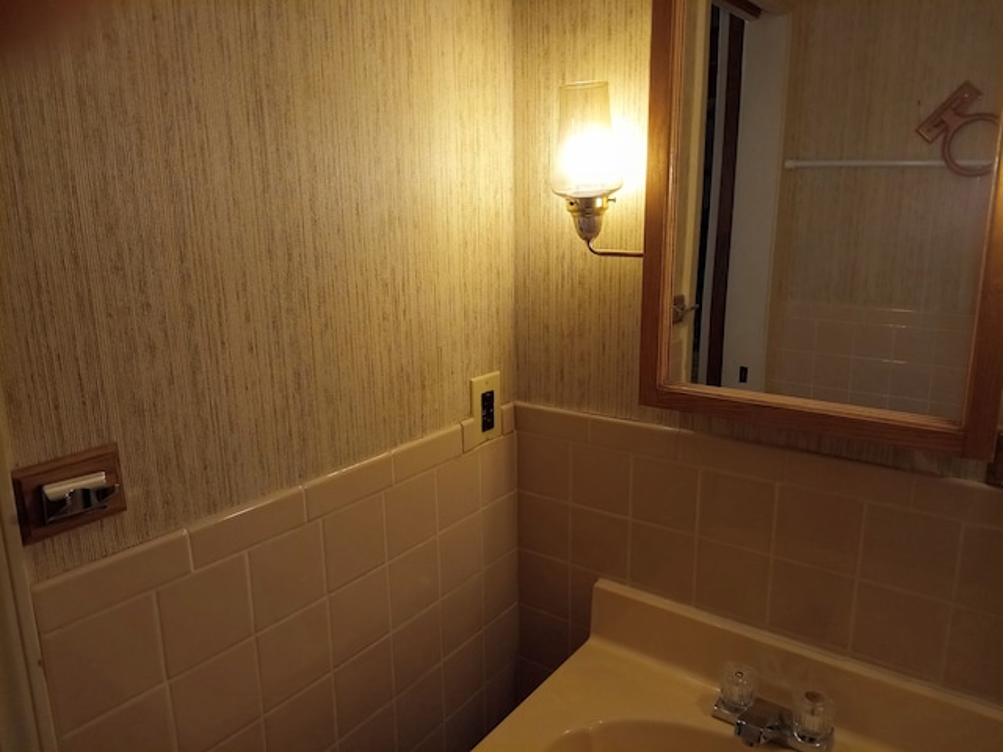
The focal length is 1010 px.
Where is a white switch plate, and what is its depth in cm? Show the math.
Location: (477, 403)
Edges: (486, 373), (486, 439)
Size in the image = 439 - 373 = 66 px
Physical size ≈ 10.5 cm
Depth = focal length × physical size / size in the image = 1010 × 10.5 / 66 = 160.7 cm
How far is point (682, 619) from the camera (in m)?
1.549
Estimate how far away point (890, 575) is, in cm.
136.5
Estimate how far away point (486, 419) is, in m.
1.624
